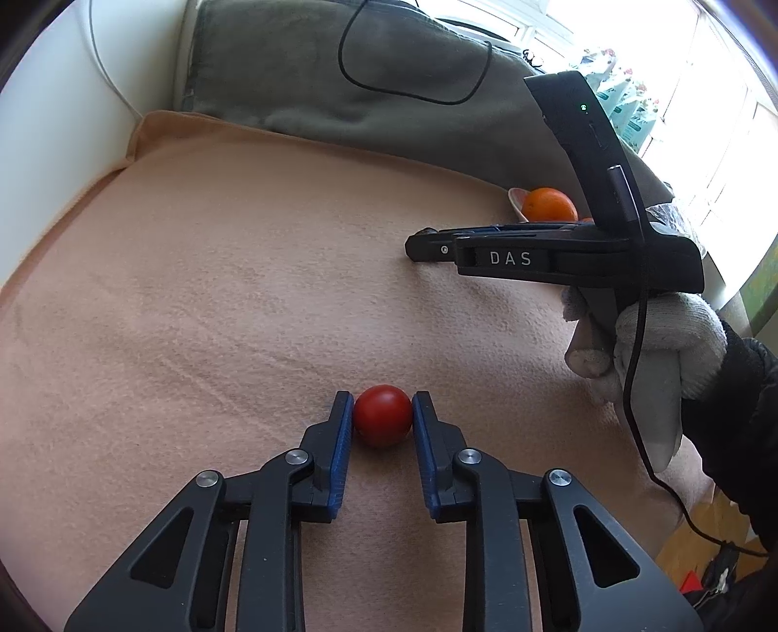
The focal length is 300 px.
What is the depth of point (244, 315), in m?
0.136
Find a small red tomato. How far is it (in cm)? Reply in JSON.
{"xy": [382, 409], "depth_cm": 10.8}
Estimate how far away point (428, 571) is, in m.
0.083
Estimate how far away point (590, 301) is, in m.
0.132
